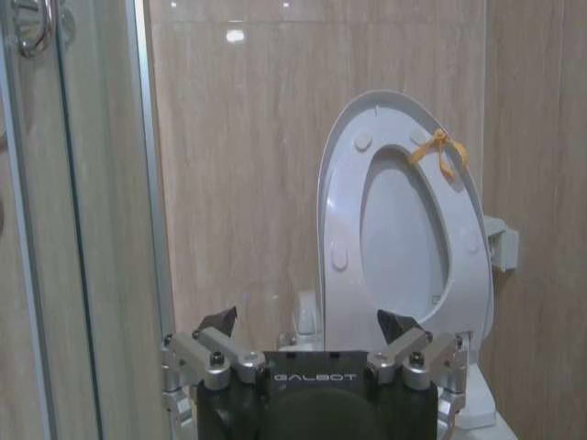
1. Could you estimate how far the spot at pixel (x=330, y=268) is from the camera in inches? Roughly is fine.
The spot at pixel (x=330, y=268) sits 24 inches from the camera.
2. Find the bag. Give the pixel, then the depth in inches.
I can't find the bag in this picture.
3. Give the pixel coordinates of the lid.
(x=339, y=184)
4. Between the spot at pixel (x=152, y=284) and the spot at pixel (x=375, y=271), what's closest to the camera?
Of the spot at pixel (x=152, y=284) and the spot at pixel (x=375, y=271), the camera is closer to the spot at pixel (x=375, y=271).
